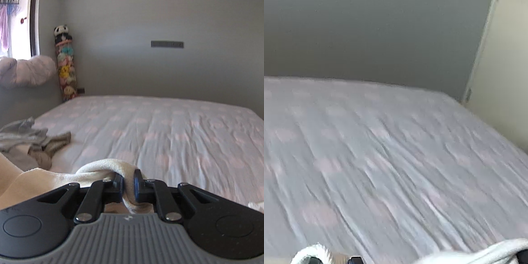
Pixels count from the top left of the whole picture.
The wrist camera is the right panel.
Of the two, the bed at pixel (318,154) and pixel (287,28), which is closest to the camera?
bed at pixel (318,154)

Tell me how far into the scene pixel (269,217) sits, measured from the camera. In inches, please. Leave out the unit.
22.9

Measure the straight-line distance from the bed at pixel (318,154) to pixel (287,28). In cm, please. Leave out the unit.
138.9

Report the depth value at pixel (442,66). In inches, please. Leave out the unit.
103.3

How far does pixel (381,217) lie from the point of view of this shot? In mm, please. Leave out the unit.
683

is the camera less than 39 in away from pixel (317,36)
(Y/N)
N

